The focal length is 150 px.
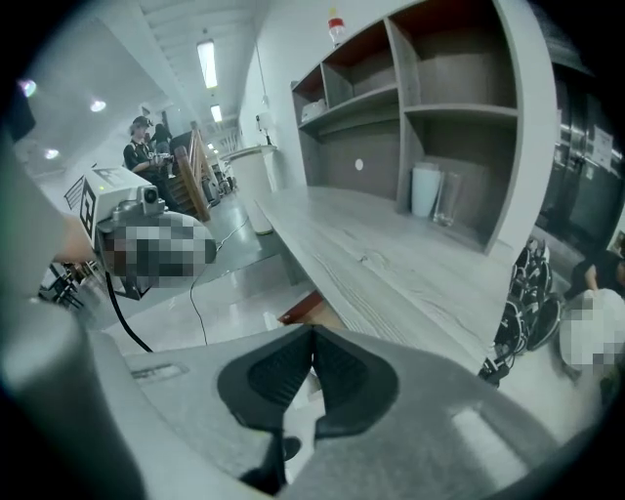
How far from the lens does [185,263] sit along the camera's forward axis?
0.12m

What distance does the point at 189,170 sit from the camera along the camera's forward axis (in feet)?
5.51

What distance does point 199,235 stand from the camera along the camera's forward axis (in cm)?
13.2

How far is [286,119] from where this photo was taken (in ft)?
3.12

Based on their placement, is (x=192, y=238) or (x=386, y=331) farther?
(x=386, y=331)

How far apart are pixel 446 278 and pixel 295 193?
710 mm

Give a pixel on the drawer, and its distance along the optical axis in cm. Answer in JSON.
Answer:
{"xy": [305, 309], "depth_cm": 34.3}

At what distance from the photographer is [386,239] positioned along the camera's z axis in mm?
296

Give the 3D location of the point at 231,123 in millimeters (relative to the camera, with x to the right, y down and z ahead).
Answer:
(-2232, -3481, 2964)

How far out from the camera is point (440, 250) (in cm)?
24.2

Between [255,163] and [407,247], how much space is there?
4.129 ft

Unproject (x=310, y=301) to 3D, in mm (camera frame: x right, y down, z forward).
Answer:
(-8, 121, 338)

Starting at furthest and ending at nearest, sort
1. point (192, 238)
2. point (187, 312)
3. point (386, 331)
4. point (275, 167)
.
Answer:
point (275, 167) → point (187, 312) → point (386, 331) → point (192, 238)

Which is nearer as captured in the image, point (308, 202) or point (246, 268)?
point (308, 202)

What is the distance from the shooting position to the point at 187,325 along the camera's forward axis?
80.6cm

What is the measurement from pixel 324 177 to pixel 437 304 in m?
0.87

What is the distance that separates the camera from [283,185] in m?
1.57

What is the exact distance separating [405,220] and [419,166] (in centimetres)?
15.6
